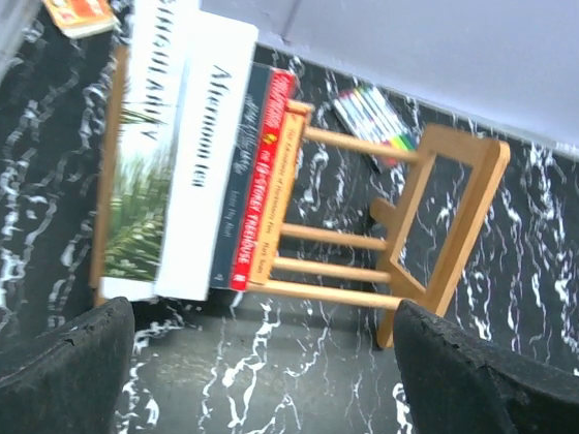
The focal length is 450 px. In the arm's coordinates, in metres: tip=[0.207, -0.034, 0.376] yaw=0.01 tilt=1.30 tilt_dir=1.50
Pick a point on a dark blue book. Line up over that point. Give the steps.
Dark blue book: pixel (261, 71)
Where the gripper would land: (161, 399)
Gap right in the image ≈ 0.031 m
Gap up in the image ≈ 0.226 m
Image right, in the arm's axes = (cos(yaw), sin(yaw)) = (cos(0.01), sin(0.01)) = (1.000, 0.010)
Image up, in the arm's axes = (-sin(yaw), cos(yaw)) = (-0.010, 1.000)
Move = gap right * image right + gap up * image up = 0.031 * (1.000, 0.010) + 0.226 * (-0.010, 1.000) = (0.029, 0.226) m
Goal = tip + move = (0.207, -0.034) + (0.029, 0.226) = (0.236, 0.192) m
Distance to move = sqrt(0.029^2 + 0.226^2) = 0.228 m
Already lined up (within 0.02 m)? 0.228 >= 0.02, so no
